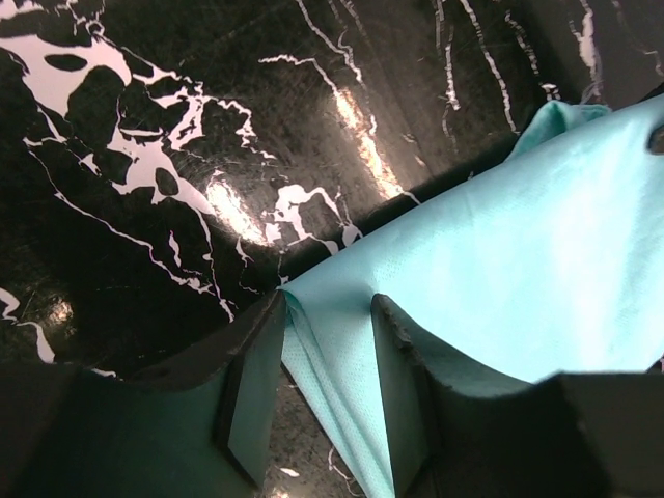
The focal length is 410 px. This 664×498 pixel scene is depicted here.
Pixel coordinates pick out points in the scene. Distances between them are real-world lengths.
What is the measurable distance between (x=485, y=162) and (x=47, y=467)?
201 millimetres

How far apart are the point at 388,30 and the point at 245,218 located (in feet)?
0.313

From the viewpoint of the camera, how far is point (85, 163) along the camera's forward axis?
12.3cm

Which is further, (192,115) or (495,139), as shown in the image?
(495,139)

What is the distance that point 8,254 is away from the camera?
4.66 inches

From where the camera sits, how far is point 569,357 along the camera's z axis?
8.13 inches

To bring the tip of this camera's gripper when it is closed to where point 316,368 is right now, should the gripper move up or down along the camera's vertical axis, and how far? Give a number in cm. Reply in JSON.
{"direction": "down", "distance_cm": 2.5}

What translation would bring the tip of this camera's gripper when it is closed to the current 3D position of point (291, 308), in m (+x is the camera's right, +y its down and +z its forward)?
(-0.014, 0.001, -0.002)

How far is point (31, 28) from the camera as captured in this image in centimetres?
11.2

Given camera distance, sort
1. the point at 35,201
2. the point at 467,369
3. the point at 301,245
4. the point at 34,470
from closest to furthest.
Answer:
the point at 34,470 → the point at 467,369 → the point at 35,201 → the point at 301,245

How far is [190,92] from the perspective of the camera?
0.133 metres

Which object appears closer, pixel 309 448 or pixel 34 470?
pixel 34 470

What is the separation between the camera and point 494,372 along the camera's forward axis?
0.266 ft

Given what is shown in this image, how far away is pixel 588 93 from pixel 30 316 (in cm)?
28.0

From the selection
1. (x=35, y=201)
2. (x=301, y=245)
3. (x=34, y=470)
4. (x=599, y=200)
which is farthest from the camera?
(x=599, y=200)

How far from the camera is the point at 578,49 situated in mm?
215

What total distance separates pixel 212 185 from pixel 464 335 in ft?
0.401

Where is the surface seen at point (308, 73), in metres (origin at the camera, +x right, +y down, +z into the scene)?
(-0.009, -0.067, 0.150)

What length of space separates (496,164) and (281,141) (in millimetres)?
113

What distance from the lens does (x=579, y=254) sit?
19.5cm

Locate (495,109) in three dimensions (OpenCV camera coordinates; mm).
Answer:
(79, -70, 195)

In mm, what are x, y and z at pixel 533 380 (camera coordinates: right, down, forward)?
(101, 64, 202)

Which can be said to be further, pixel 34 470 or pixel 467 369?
pixel 467 369

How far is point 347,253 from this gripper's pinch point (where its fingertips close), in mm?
21

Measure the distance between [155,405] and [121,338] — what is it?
0.104m

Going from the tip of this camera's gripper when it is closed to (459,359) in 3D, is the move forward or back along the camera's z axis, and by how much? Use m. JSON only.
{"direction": "back", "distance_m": 0.061}

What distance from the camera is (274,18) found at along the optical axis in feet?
0.463
